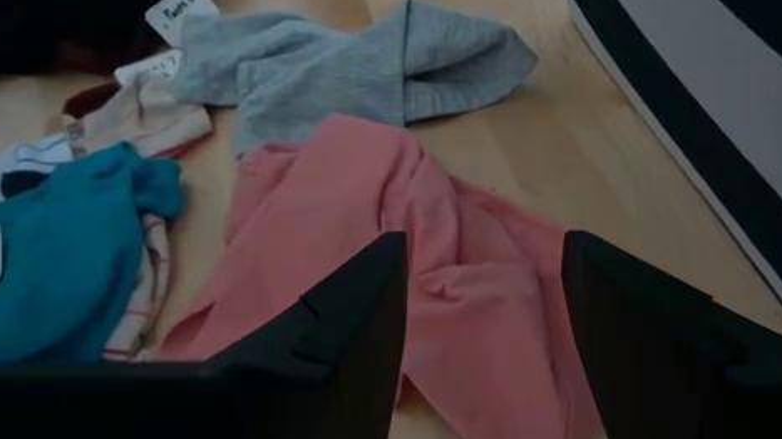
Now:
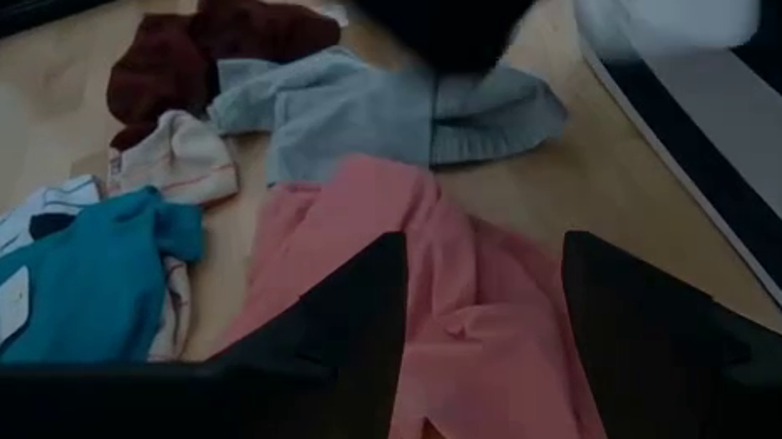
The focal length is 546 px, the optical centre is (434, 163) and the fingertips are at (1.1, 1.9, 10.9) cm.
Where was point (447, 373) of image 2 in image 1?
[427, 332]
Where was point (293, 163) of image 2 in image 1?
[263, 131]
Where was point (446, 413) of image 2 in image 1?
[425, 371]
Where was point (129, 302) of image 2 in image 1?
[106, 260]
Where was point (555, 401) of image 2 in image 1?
[534, 360]
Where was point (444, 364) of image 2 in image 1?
[425, 323]
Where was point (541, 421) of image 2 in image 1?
[521, 380]
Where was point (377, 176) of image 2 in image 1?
[357, 139]
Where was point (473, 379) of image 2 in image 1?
[453, 338]
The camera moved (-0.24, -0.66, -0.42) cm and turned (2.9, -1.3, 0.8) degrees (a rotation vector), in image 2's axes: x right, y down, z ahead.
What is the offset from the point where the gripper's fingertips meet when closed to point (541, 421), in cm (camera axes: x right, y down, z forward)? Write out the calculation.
Same point in image 1: (521, 380)
Lens distortion: small, but the point shifts too little to triangulate reliably
Depth by eye ≈ 23.4 cm
Right of the camera = (x - centre x) · depth / focal length = (541 - 434) · 23.4 / 546 = 4.6 cm
Down from the camera = (y - centre y) · depth / focal length = (421 - 163) · 23.4 / 546 = 11.1 cm
Offset = (right, down, depth) - fingertips = (4.6, 11.1, 23.4) - (1.1, 1.9, 10.9) = (3.5, 9.2, 12.5) cm
Between the fingers? no
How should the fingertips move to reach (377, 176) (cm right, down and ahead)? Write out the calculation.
Same point in image 1: (357, 139)
Lens distortion: small
Without the rotation = (357, 139) rotated by (-2.9, 1.3, -0.8) degrees = (370, 168)
Parallax in y = 168 - 176 = -8 px, too small to triangulate
Depth by eye ≈ 31.1 cm
Right of the camera = (x - centre x) · depth / focal length = (377 - 434) · 31.1 / 546 = -3.2 cm
Down from the camera = (y - centre y) · depth / focal length = (176 - 163) · 31.1 / 546 = 0.7 cm
Offset = (right, down, depth) - fingertips = (-3.2, 0.7, 31.1) - (1.1, 1.9, 10.9) = (-4.3, -1.2, 20.2) cm
Between the fingers? no
